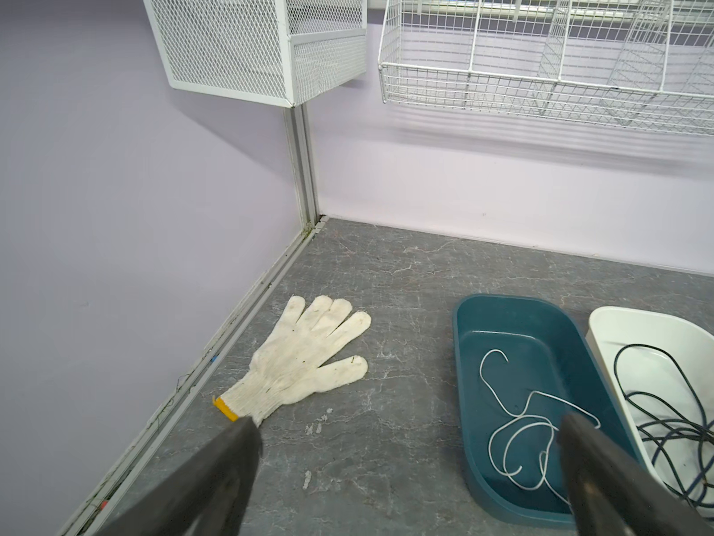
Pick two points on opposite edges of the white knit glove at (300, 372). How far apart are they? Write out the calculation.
Physical size ≈ 18.2 cm
Endpoints: (269, 415), (350, 304)
Size in the image = √((350 − 269)² + (415 − 304)²) = 137 px
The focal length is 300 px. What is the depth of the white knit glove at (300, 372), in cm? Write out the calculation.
Distance from the camera = focal length × physical size / size in the image = 300 × 18.2 / 137 = 39.9 cm
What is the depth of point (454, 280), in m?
0.551
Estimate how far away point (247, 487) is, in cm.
9.0
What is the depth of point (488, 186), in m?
0.627
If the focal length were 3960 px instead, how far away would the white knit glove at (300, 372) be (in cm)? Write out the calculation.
Distance from the camera = focal length × physical size / size in the image = 3960 × 18.2 / 137 = 526.1 cm
